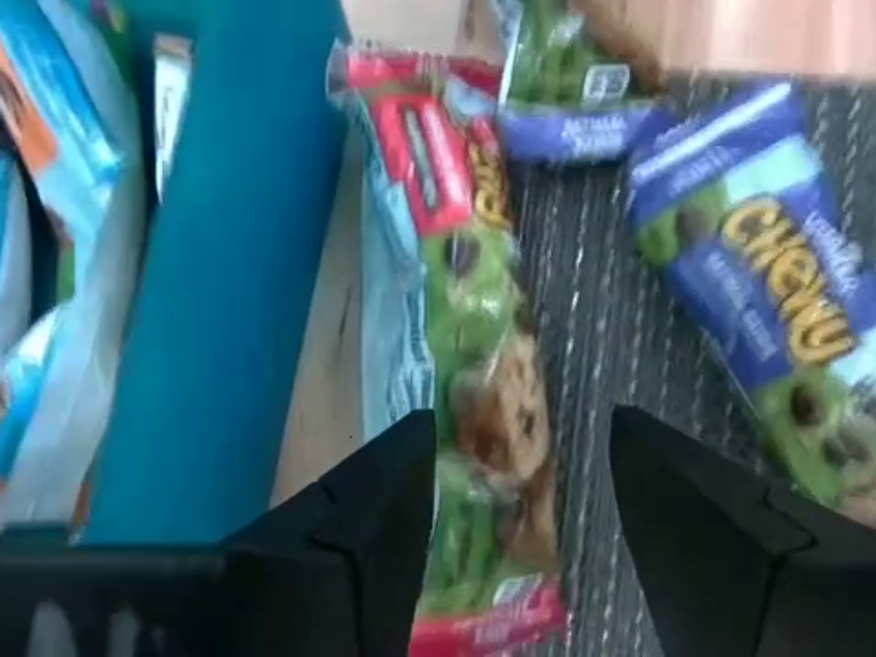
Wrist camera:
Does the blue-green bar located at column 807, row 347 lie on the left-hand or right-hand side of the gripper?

Right

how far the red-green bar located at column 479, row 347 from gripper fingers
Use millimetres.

Roughly 19 millimetres

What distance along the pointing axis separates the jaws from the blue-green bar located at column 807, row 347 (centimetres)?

Roughly 0.6 centimetres

